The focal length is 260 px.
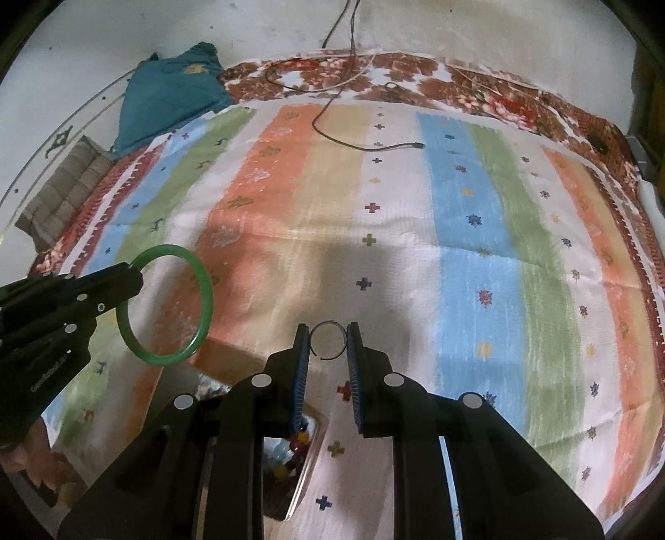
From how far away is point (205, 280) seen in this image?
0.131m

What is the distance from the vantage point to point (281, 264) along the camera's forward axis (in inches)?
11.68

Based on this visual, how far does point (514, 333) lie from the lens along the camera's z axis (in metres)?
0.225

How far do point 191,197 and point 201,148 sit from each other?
182mm

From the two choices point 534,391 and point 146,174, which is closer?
point 534,391

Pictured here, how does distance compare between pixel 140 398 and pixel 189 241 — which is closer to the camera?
pixel 140 398

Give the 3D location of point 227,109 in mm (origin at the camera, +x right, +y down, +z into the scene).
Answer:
(-285, -448, 555)

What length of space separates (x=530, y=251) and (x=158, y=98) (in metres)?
1.009

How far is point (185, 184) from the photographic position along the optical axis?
0.395m

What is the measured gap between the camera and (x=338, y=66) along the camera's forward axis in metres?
0.617

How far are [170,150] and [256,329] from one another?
527 millimetres

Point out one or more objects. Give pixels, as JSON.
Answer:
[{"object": "thin wire ring", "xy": [328, 322]}]

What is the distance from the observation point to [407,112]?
47.6cm

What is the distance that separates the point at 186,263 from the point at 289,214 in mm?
156

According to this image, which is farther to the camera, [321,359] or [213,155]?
[213,155]

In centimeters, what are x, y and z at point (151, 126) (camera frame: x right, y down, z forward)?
(-53.7, -43.2, 52.5)

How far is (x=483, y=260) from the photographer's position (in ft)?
0.889

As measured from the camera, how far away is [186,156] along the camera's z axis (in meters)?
0.456
